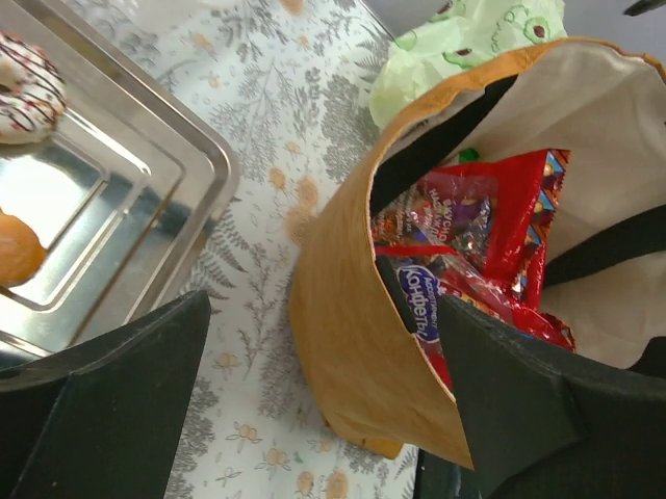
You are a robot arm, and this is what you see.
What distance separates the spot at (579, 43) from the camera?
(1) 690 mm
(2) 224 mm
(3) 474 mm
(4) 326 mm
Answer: (2) 224 mm
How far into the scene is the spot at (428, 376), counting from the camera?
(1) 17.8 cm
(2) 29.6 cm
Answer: (1) 17.8 cm
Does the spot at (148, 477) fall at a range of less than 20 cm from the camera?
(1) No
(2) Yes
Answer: (2) Yes
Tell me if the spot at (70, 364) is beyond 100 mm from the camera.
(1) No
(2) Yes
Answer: (1) No
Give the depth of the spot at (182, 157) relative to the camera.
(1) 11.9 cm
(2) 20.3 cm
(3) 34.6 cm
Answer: (3) 34.6 cm
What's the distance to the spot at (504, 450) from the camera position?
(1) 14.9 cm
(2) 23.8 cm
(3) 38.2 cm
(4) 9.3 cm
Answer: (4) 9.3 cm
